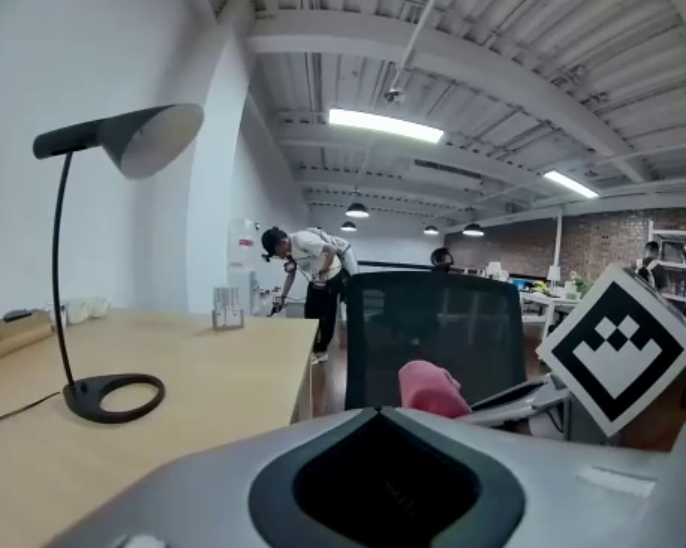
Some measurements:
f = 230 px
Where along the depth axis is the surface at (310, 132), counting from the camera in centimetres? Roughly is fine. Say it as you would aloud. Three hundred fourteen centimetres
How far apart, point to point, are the surface at (529, 217) and the surface at (399, 220) in centimetres? Roughly is fine. Say it as you would aloud. Three hundred three centimetres
How far from the camera would you say the surface at (529, 217) is in centimetres? Roughly is fine. Say it as you would aloud. Four hundred six centimetres
